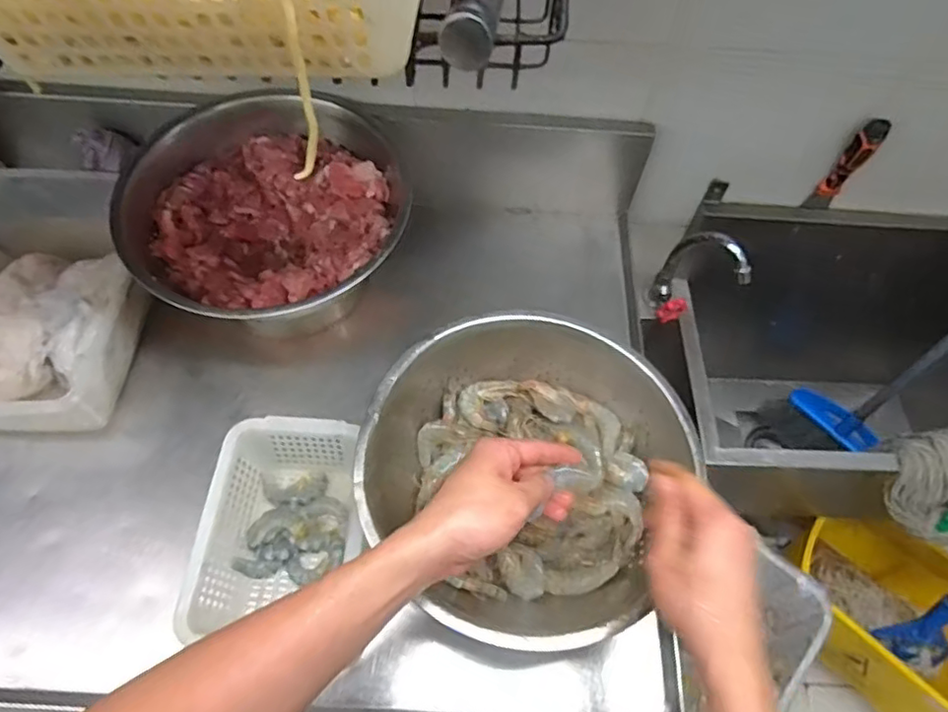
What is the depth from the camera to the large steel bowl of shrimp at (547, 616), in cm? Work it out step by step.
Edges: (353, 473), (704, 473)
Physical size parallel to the image plane ≈ 36.6 cm
Size in the image = 704 − 353 = 351 px
Focal length ≈ 600 px
Distance = focal length × physical size ÷ size in the image = 600 × 36.6 ÷ 351 = 62.6 cm
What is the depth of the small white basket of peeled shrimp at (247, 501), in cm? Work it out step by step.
Edges: (259, 417), (197, 640)
Physical size parallel to the image plane ≈ 24.5 cm
Size in the image = √((259 − 197)² + (640 − 417)²) = 231 px
Distance = focal length × physical size ÷ size in the image = 600 × 24.5 ÷ 231 = 63.6 cm
